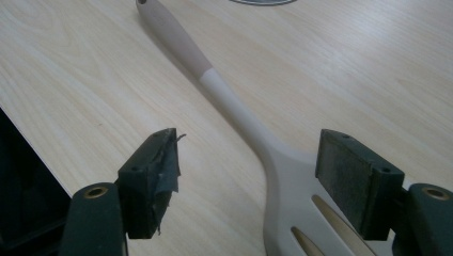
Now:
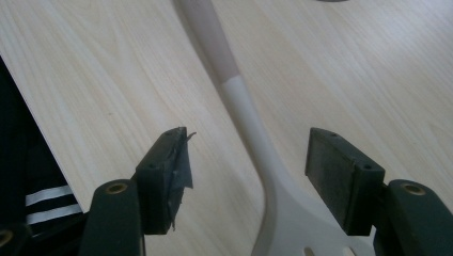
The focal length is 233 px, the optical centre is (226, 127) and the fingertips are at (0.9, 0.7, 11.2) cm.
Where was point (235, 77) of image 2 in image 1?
[208, 70]
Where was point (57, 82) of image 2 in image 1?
[46, 107]
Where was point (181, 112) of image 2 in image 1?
[167, 111]
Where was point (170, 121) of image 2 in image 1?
[159, 120]
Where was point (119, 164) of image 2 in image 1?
[115, 166]
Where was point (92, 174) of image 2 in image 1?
[90, 179]
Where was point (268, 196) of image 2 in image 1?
[269, 180]
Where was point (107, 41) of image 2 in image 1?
[89, 67]
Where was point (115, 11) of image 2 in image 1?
[93, 43]
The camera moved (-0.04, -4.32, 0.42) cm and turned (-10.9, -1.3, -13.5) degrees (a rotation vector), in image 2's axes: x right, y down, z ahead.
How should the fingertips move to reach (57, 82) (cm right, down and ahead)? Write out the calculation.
Same point in image 1: (46, 107)
Lens distortion: small
With the camera's turn undone = (46, 107) rotated by (10.9, 1.3, 13.5) degrees = (60, 19)
Shift in y = 19 − 82 = -63 px
Pixels from centre = 19 − 127 = -108 px
Depth = (focal length × move down − pixels from centre × move ahead) / shift = (233 × (-4.32) − (-108) × 0.42) / (-63) = (-1006.56 − (-45.36)) / (-63) = -961.2 / (-63) = 15.3 cm
Right of the camera = (x − centre x) × depth / focal length = (57 − 226) × 15.3 / 233 = -11.1 cm
Down from the camera = (y − centre y) × depth / focal length = (82 − 127) × 15.3 / 233 = -3.0 cm
Offset = (right, down, depth) − fingertips = (-11.1, -3.0, 15.3) − (0.9, 0.7, 11.2) = (-12.0, -3.7, 4.1) cm
If I closed now, would that point be between the fingertips? no
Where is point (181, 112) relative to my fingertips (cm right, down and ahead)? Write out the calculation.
Same point in image 1: (167, 111)
Lens distortion: small
With the camera's turn undone = (167, 111) rotated by (10.9, 1.3, 13.5) degrees = (181, 53)
Shift in y = 53 − 112 = -59 px
Pixels from centre = 53 − 127 = -74 px
Depth = (focal length × move down − pixels from centre × move ahead) / shift = (233 × (-4.32) − (-74) × 0.42) / (-59) = (-1006.56 − (-31.08)) / (-59) = -975.48 / (-59) = 16.5 cm
Right of the camera = (x − centre x) × depth / focal length = (181 − 226) × 16.5 / 233 = -3.2 cm
Down from the camera = (y − centre y) × depth / focal length = (112 − 127) × 16.5 / 233 = -1.1 cm
Offset = (right, down, depth) − fingertips = (-3.2, -1.1, 16.5) − (0.9, 0.7, 11.2) = (-4.1, -1.8, 5.3) cm
If I closed now, would that point be between the fingertips? no
